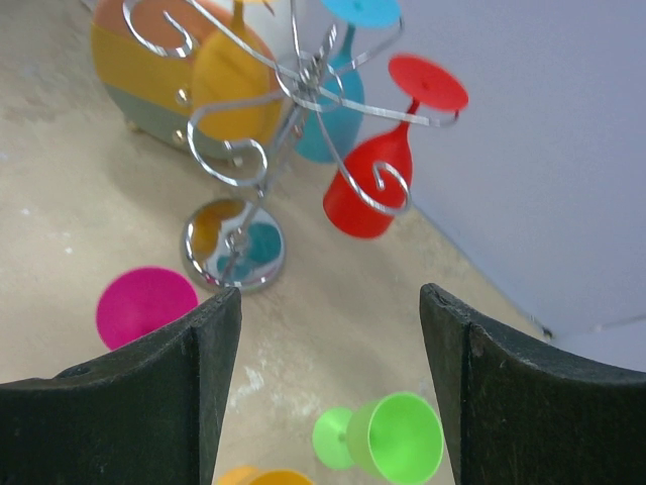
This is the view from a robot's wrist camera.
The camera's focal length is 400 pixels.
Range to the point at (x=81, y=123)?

Roughly 55.8 centimetres

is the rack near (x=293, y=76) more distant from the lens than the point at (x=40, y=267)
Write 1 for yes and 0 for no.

0

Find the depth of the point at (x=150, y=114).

Roughly 52.4 centimetres

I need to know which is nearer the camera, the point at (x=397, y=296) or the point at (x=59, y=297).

The point at (x=59, y=297)

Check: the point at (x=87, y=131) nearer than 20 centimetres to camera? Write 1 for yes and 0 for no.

0

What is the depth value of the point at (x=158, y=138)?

Roughly 59.4 centimetres

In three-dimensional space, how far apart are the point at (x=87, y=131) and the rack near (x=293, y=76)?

Roughly 41.0 centimetres

